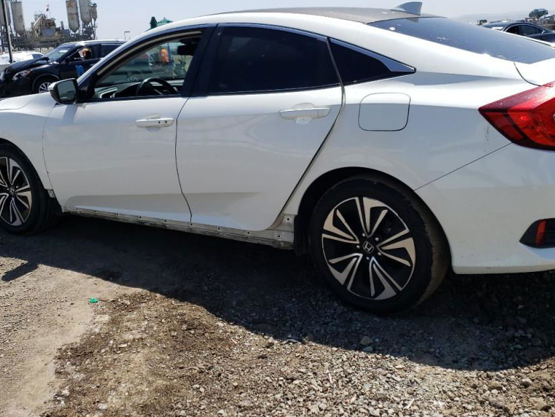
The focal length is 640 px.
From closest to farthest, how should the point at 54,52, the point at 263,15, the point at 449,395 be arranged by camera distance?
the point at 449,395 < the point at 263,15 < the point at 54,52

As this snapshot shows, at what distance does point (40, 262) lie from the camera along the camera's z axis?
475cm

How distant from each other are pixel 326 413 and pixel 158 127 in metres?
2.15

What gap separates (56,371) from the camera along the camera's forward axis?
3.25 meters

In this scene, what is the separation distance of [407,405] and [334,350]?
573mm

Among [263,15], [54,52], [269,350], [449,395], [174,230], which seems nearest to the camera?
[449,395]

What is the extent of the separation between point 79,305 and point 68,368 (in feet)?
2.50

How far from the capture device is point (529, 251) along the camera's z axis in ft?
9.82

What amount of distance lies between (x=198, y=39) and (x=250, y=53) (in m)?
0.48

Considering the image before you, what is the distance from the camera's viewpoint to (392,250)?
332 centimetres

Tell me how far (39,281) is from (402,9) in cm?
311

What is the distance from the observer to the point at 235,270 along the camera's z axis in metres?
4.33

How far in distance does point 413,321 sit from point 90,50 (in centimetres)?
1717

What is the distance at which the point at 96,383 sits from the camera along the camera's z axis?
3108 mm

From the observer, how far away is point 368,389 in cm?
288

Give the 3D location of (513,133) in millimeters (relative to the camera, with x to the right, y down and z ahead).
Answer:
(1075, -343, 2880)

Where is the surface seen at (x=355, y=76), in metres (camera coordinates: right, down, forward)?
(0.42, -0.71, 3.40)

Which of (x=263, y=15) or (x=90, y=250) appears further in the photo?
(x=90, y=250)

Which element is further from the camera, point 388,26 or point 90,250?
point 90,250

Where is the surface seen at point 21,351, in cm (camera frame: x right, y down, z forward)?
(-134, 74, 348)

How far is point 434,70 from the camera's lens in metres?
3.18

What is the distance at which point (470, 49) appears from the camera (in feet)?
10.9
